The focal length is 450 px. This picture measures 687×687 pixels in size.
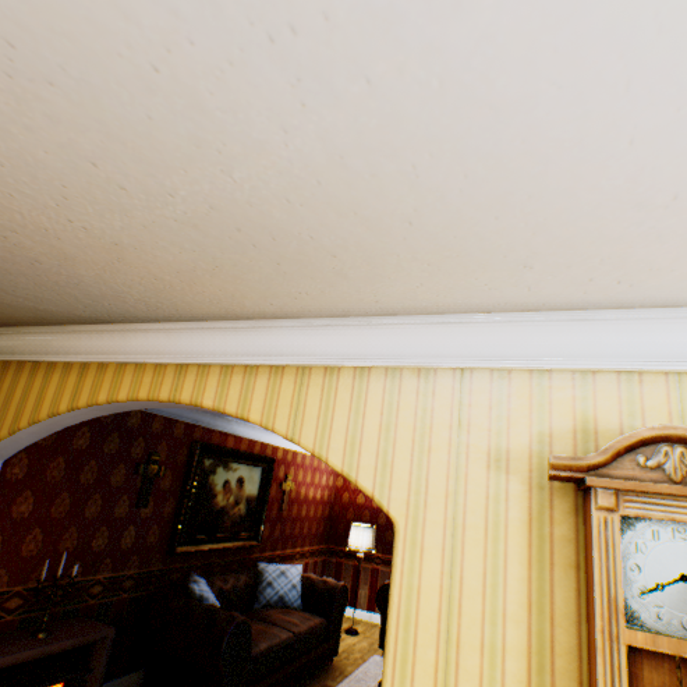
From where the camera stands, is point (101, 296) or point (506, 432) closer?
point (506, 432)

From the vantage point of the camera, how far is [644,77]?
809 mm

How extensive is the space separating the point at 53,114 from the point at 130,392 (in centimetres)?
189

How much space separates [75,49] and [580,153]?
3.63ft

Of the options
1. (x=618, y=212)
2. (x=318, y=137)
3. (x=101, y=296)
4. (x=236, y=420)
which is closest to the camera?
(x=318, y=137)

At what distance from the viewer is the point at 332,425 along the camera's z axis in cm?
214

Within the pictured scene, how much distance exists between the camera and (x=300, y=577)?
6.85 metres

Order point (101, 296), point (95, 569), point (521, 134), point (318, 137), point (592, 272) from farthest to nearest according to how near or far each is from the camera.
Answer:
point (95, 569) > point (101, 296) > point (592, 272) > point (318, 137) > point (521, 134)

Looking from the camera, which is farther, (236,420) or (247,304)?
(236,420)

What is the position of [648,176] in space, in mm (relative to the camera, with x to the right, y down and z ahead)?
(725, -396, 1032)

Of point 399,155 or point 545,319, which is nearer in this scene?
point 399,155

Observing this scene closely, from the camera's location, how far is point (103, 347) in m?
2.88

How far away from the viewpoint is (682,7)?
2.27 feet

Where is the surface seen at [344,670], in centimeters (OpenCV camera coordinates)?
(3, 461, 624)

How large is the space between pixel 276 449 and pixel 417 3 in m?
7.60

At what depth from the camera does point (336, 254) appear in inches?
62.9

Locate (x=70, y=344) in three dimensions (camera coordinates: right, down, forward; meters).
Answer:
(-1.79, 0.01, 3.01)

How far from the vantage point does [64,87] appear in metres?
1.05

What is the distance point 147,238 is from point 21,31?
0.80 meters

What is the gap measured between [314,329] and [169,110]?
1293mm

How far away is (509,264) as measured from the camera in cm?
149

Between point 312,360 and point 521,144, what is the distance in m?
1.47

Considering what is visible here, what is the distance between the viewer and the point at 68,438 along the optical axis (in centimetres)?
449
